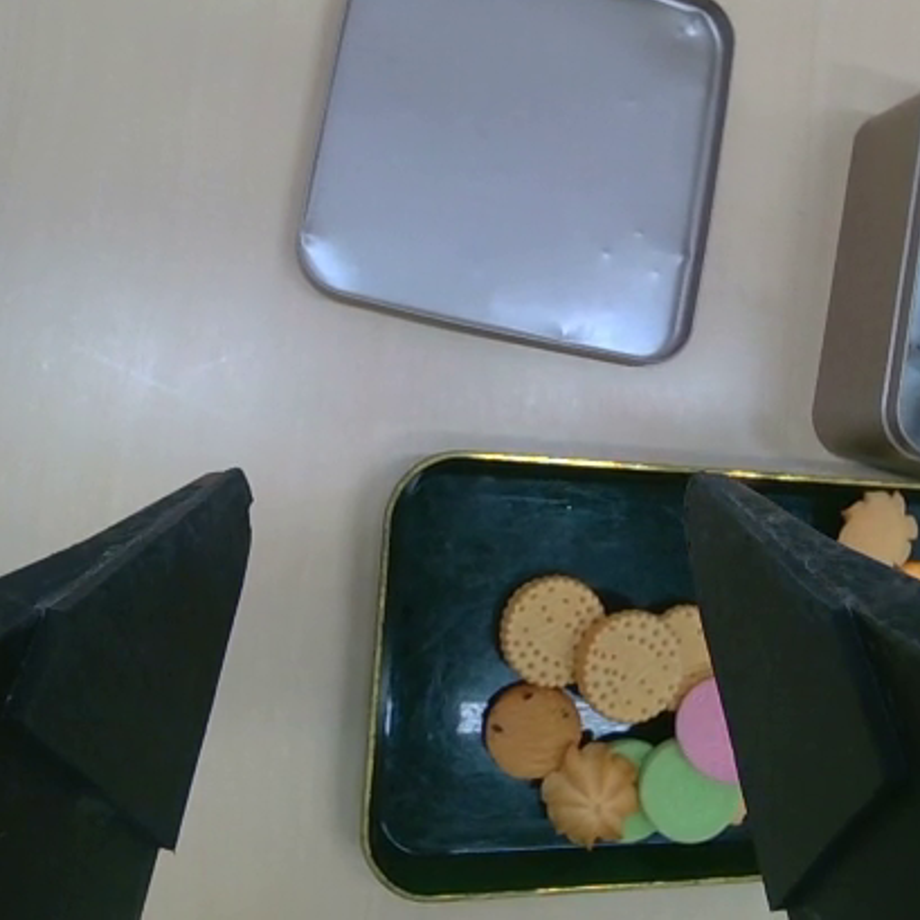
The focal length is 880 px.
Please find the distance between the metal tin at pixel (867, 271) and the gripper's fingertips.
The distance from the fingertips to the metal tin at pixel (867, 271) is 0.337 m.
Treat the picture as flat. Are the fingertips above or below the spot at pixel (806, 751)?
The fingertips appear above the spot at pixel (806, 751) in the picture.
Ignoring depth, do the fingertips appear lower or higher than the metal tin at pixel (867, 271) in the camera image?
In the camera image, the fingertips appear lower than the metal tin at pixel (867, 271).
